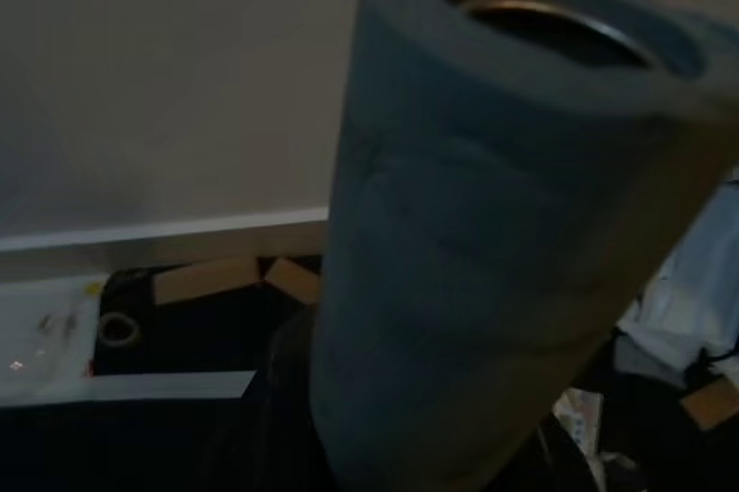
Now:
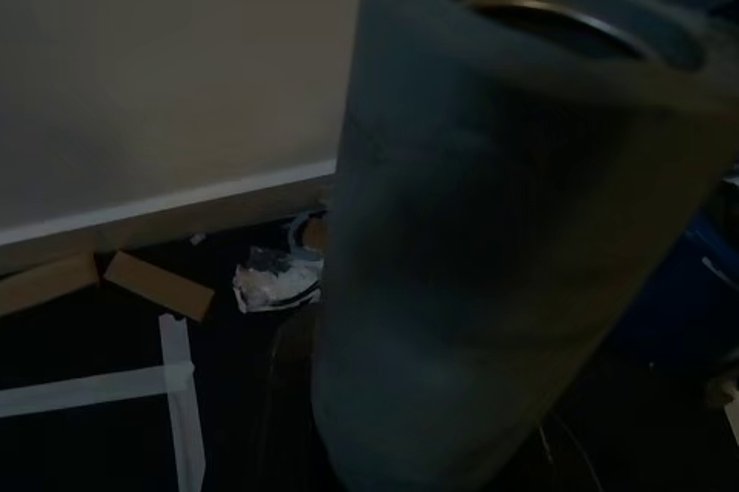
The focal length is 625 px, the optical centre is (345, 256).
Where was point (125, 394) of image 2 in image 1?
hidden
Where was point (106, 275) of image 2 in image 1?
[267, 278]
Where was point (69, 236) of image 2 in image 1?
[241, 235]
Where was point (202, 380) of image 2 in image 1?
hidden
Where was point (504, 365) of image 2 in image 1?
on the gripper
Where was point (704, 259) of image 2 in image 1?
out of view
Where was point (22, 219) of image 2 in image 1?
[203, 213]
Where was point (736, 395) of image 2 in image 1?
out of view
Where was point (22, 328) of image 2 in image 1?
[180, 318]
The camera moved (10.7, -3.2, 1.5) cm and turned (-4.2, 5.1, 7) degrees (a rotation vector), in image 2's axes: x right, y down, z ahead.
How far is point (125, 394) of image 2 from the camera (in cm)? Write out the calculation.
Same point in image 1: hidden, so can't triangulate
Depth by eye ≈ 62.9 cm
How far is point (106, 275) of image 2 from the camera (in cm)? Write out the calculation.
Same point in image 1: (267, 278)
Lens distortion: small
Without the rotation = (267, 278) rotated by (4.2, -5.1, -7) degrees = (210, 245)
Shift in x = 210 - 106 = 104 px
Pixels from centre = 210 - 345 = -135 px
Depth = (focal length × move right - pixels from centre × move ahead) / shift = (625 × 10.7 - (-135) × 1.5) / 104 = (6687.5 - (-202.5)) / 104 = 6890 / 104 = 66.2 cm
